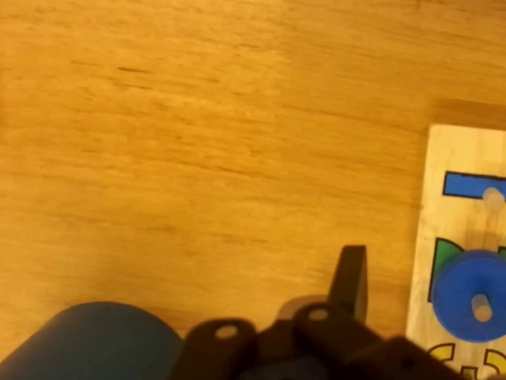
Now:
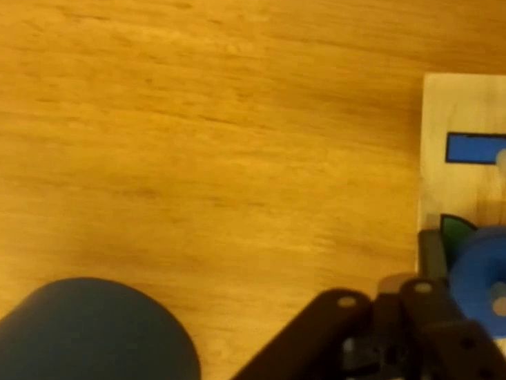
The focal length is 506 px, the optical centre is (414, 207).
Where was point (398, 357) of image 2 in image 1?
on the gripper
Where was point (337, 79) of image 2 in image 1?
[332, 141]
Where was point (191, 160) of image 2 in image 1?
[207, 203]
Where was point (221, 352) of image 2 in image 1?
hidden
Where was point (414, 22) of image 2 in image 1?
[395, 99]
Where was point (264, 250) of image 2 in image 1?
[264, 280]
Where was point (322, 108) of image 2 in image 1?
[318, 164]
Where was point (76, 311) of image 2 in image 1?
[99, 328]
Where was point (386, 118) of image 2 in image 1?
[371, 173]
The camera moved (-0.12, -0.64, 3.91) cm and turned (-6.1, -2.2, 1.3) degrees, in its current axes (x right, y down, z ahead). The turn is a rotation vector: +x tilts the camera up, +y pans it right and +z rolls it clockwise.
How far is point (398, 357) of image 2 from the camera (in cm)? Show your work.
In image 1: it moves with the camera, so can't triangulate
Estimated depth ≈ 11.8 cm
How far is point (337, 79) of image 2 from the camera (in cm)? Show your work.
In image 1: (332, 141)
Lens distortion: small
With the camera's turn undone = (332, 141) rotated by (6.1, 2.2, -1.3) degrees = (348, 87)
Parallax in x = 348 - 337 = 11 px
Pixels from centre = 348 - 414 = -66 px
Depth = (focal length * move right - pixels from centre * move ahead) / parallax = (506 * (-0.12) - (-66) * 3.91) / 11 = (-60.72 - (-258.06)) / 11 = 197.34 / 11 = 17.9 cm
